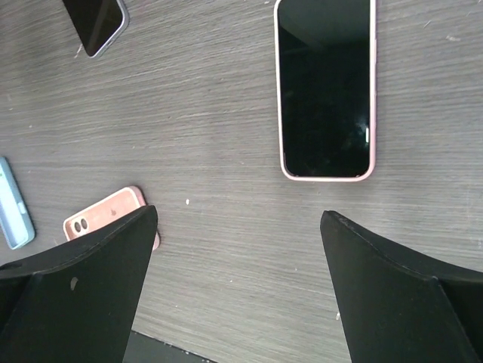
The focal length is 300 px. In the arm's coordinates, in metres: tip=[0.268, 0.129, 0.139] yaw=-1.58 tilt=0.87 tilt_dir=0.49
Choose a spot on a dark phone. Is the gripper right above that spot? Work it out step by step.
Dark phone: pixel (95, 22)
Spot straight below the gripper: (309, 185)
Gap right in the image ≈ -0.254 m
Gap up in the image ≈ 0.172 m
Image right, in the arm's axes = (cos(yaw), sin(yaw)) = (cos(-1.58), sin(-1.58)) = (-0.009, -1.000)
Image up, in the arm's axes = (-sin(yaw), cos(yaw)) = (1.000, -0.009)
Move = gap right * image right + gap up * image up = -0.254 * (-0.009, -1.000) + 0.172 * (1.000, -0.009) = (0.174, 0.252) m
Target = tip + move = (0.268, 0.129) + (0.174, 0.252) = (0.442, 0.381) m
Length of the move = sqrt(0.174^2 + 0.252^2) = 0.306 m
Lined up (within 0.02 m)? 0.306 >= 0.02, so no
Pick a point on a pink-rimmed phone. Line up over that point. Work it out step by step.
Pink-rimmed phone: pixel (325, 87)
Spot straight below the gripper: (309, 185)
Gap right in the image ≈ 0.014 m
Gap up in the image ≈ 0.079 m
Image right, in the arm's axes = (cos(yaw), sin(yaw)) = (cos(-1.58), sin(-1.58)) = (-0.009, -1.000)
Image up, in the arm's axes = (-sin(yaw), cos(yaw)) = (1.000, -0.009)
Move = gap right * image right + gap up * image up = 0.014 * (-0.009, -1.000) + 0.079 * (1.000, -0.009) = (0.079, -0.015) m
Target = tip + move = (0.268, 0.129) + (0.079, -0.015) = (0.347, 0.114) m
Length of the move = sqrt(0.079^2 + (-0.015)^2) = 0.080 m
Lined up before moving (within 0.02 m)? 0.080 >= 0.02, so no
